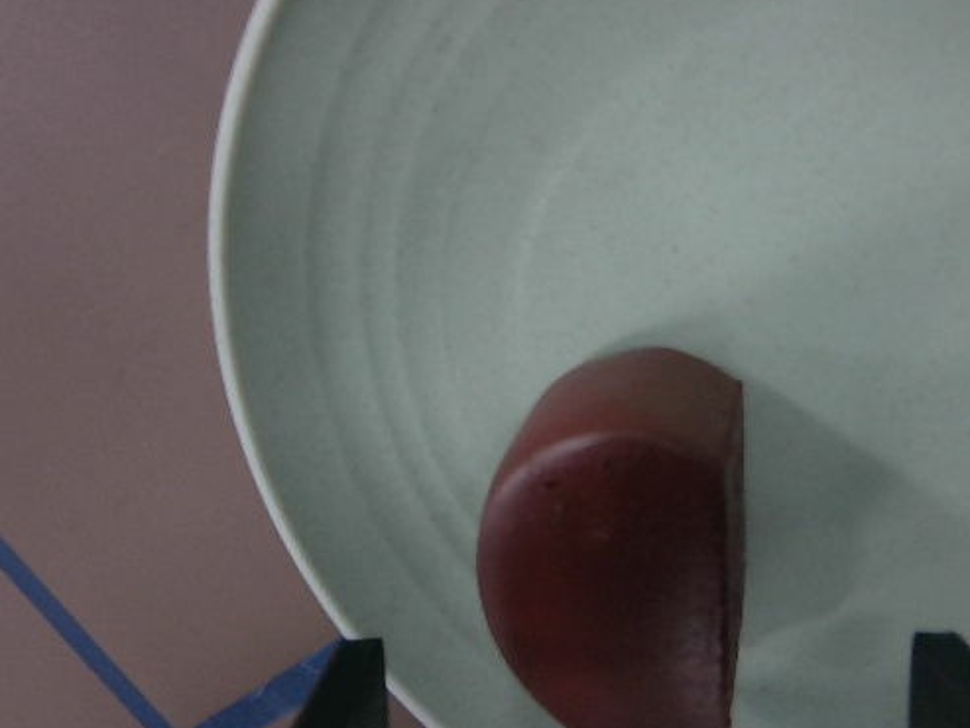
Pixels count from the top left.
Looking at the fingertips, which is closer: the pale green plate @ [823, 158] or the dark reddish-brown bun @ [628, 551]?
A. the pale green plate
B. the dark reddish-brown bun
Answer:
B
